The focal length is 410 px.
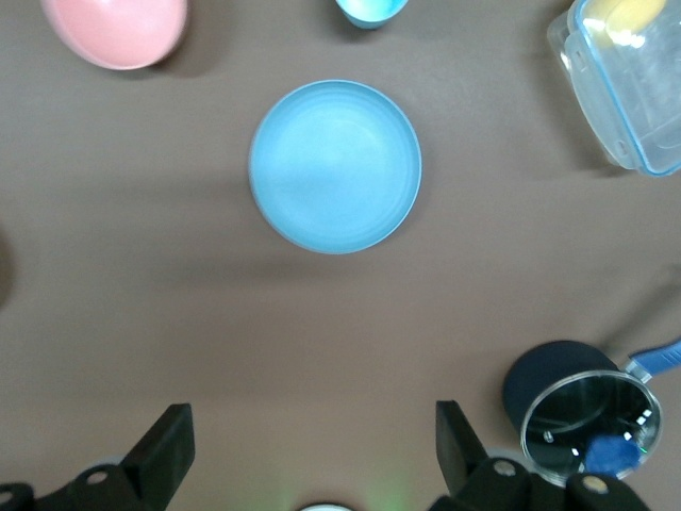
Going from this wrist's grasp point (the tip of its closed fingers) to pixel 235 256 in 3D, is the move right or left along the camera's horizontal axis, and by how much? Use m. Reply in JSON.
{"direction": "left", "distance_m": 0.130}

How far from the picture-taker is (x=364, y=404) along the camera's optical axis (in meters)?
0.601

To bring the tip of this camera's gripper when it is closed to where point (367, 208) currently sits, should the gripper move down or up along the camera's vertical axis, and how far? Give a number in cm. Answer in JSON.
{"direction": "up", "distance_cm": 12.1}

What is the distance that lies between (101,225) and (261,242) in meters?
0.208

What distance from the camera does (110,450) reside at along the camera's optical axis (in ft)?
2.090

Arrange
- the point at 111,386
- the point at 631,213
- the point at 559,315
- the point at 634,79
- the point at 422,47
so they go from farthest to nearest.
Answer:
1. the point at 111,386
2. the point at 559,315
3. the point at 631,213
4. the point at 422,47
5. the point at 634,79

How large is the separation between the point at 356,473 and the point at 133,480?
603 mm

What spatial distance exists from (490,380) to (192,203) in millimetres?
474

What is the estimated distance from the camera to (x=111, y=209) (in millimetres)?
523

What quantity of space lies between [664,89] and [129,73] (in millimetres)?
576

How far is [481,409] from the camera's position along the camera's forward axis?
1.972 ft

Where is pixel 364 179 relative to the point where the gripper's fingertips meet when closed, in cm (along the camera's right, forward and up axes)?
(3.7, 34.2, 15.5)

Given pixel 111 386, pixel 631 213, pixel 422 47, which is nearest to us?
pixel 422 47

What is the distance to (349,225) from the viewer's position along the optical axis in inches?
20.50

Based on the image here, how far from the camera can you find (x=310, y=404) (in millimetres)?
604

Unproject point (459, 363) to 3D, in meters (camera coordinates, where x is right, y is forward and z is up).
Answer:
(0.163, 0.579, -0.150)

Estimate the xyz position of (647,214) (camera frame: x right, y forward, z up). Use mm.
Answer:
(381, 511, 53)

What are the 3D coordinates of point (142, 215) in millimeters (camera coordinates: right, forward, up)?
(-258, 525, 53)

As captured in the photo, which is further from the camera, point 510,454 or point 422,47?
point 510,454

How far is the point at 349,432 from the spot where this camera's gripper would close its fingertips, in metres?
0.498

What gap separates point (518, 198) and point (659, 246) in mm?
197

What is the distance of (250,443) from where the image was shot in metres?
0.626

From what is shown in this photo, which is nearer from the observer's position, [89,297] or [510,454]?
[89,297]

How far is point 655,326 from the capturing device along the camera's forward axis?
1.825 feet

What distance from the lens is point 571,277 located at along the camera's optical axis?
0.538 metres

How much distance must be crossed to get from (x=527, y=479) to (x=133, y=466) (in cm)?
10.4

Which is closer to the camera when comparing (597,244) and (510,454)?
(597,244)
